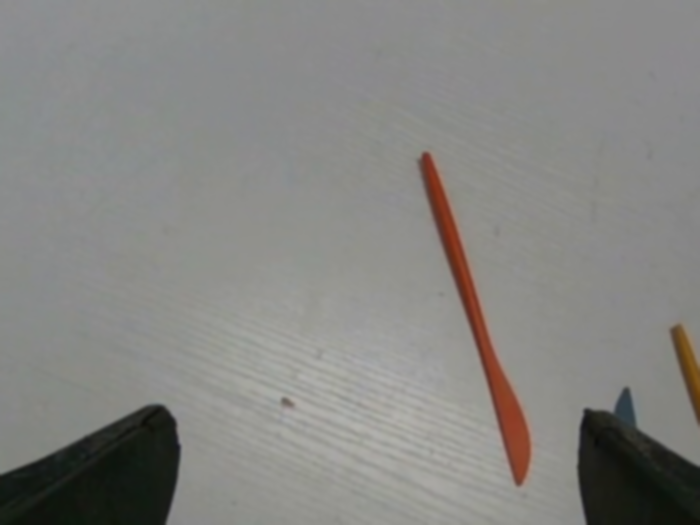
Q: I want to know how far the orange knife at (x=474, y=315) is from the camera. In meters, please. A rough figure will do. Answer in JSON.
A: {"answer_m": 0.39}
